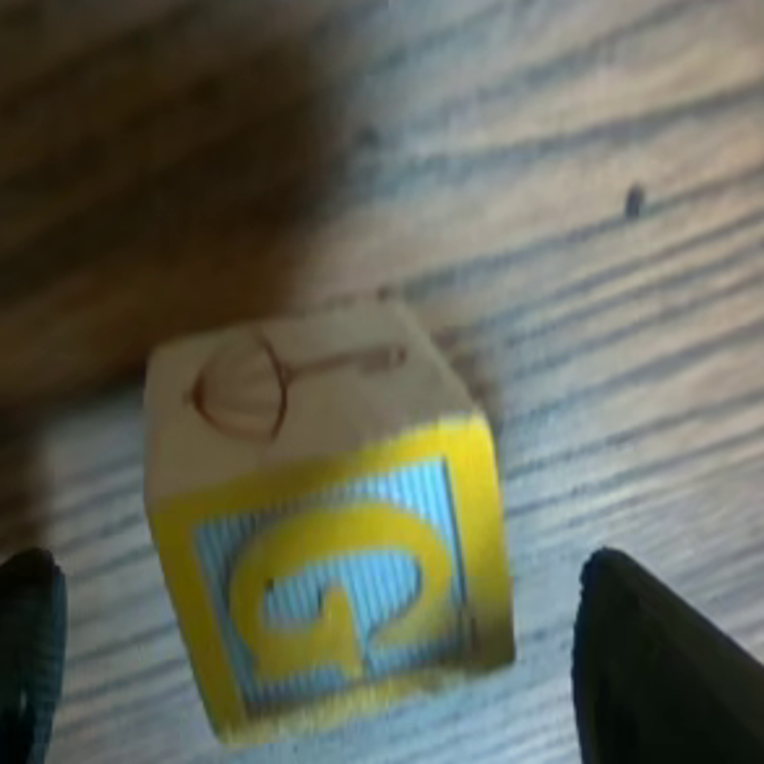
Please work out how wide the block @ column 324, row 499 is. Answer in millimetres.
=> 29 millimetres
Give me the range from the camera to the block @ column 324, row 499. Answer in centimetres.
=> 7.0 centimetres
